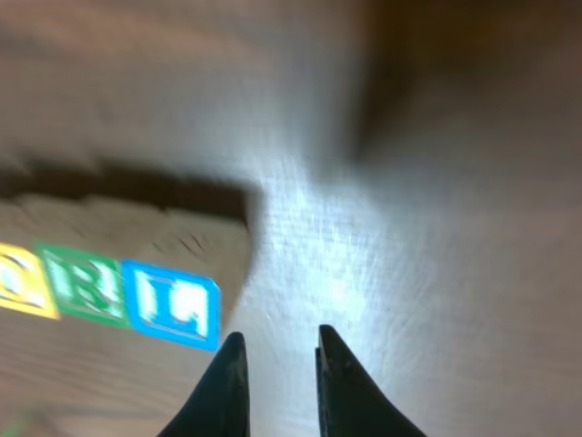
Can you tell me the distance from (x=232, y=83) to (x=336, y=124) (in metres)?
0.032

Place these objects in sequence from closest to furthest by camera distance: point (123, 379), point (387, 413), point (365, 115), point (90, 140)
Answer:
point (387, 413) → point (365, 115) → point (90, 140) → point (123, 379)

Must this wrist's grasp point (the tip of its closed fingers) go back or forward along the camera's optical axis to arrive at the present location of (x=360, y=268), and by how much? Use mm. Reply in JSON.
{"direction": "forward", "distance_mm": 41}

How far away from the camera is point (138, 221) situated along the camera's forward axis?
13.4 cm

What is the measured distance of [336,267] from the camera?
0.450ft

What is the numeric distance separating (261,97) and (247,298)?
0.252 ft

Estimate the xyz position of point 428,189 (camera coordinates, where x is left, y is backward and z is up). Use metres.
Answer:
(-0.040, -0.117, 0.008)

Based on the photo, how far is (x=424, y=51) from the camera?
0.099 meters

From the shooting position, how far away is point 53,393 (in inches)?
8.72

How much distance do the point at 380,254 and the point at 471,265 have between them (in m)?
0.028

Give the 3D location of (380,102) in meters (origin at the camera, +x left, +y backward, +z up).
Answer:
(-0.024, -0.107, 0.031)

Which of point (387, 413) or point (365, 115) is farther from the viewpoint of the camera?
point (365, 115)

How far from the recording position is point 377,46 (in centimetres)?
10.1

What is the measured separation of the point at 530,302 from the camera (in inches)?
5.08

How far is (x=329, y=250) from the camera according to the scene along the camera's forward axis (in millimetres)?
134

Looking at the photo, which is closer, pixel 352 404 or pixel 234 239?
pixel 352 404

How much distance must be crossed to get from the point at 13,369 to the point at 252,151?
20.8 cm

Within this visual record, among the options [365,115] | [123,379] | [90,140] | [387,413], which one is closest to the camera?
[387,413]

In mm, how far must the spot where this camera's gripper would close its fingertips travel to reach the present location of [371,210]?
56

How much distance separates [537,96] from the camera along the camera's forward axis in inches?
3.93

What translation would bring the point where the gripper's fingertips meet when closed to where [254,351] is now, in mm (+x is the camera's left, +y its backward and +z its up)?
(11, -72, -22)

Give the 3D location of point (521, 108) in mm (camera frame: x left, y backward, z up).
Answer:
(-58, -102, 28)

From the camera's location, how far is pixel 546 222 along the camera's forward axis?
11.5 centimetres

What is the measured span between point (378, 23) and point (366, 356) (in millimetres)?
117

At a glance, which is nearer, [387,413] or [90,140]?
[387,413]

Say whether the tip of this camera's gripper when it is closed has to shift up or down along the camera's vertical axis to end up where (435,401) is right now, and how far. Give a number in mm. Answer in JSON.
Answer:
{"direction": "down", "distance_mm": 38}
